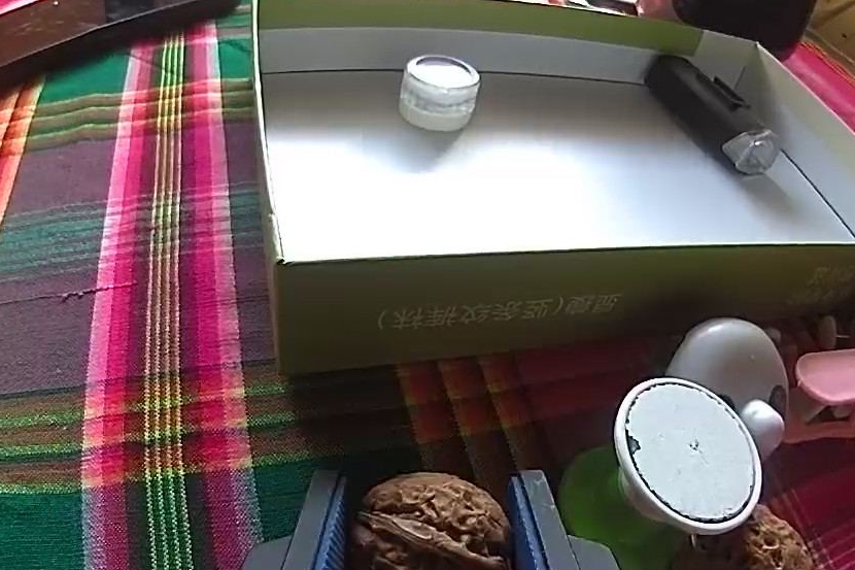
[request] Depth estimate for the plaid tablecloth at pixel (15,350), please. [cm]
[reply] Roughly 13.8 cm.
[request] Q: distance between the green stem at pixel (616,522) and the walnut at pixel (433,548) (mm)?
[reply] roughly 42 mm
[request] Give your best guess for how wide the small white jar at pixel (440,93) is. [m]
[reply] I'd put it at 0.027 m.
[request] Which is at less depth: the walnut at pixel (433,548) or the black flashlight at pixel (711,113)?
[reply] The walnut is in front.
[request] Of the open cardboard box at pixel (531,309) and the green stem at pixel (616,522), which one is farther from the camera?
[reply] The open cardboard box is farther.
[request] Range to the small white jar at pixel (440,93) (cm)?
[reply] The small white jar at pixel (440,93) sits about 20.6 cm away.
